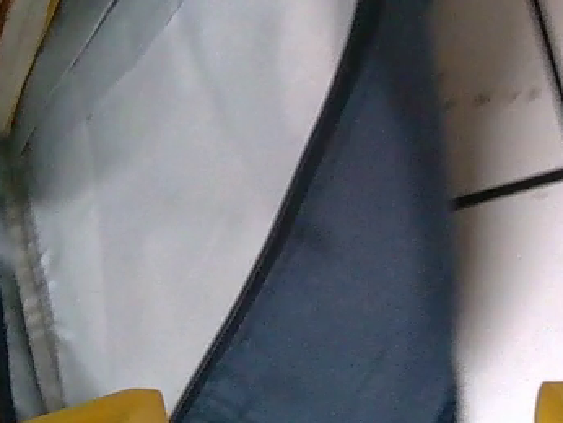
Which has the larger distance to the camera, point (383,23) or point (404,339)?
point (404,339)
Which has the larger distance to the camera, point (249,61) or point (410,409)?
point (249,61)
Range to point (524,392) in m? No need to be exact.
0.19 m
